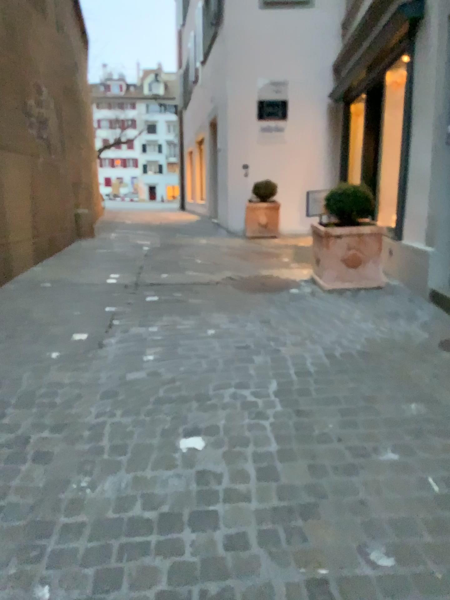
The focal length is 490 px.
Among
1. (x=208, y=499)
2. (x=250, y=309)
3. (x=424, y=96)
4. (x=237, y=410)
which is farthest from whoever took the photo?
(x=424, y=96)

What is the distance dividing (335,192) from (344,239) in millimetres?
519

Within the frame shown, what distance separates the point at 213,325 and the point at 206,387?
96 centimetres

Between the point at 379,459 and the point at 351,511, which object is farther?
the point at 379,459

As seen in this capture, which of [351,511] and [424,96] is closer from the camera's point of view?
[351,511]

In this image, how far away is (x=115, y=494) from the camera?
5.98 feet

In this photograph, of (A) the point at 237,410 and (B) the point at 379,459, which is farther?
(A) the point at 237,410

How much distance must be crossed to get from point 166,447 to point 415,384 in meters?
1.35

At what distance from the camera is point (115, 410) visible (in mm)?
2428

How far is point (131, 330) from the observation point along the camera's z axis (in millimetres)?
3510

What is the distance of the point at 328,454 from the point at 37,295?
10.5 feet

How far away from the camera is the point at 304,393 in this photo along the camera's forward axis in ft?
8.34

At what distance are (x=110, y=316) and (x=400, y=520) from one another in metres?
2.68

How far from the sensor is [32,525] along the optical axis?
5.52ft

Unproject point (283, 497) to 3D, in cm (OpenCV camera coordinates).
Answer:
(22, 74, 179)

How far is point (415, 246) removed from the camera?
14.4 ft

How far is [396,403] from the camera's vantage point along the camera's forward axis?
2422 mm

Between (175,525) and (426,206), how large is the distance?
3.53m

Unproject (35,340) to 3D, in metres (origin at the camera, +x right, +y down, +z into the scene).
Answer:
(-1.27, 0.31, 3.31)

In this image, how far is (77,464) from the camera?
2008mm

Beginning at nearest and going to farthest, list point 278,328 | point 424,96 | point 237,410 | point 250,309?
point 237,410 → point 278,328 → point 250,309 → point 424,96

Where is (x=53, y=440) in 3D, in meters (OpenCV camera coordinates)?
(-0.75, 0.65, 2.17)

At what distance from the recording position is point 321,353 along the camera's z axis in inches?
119
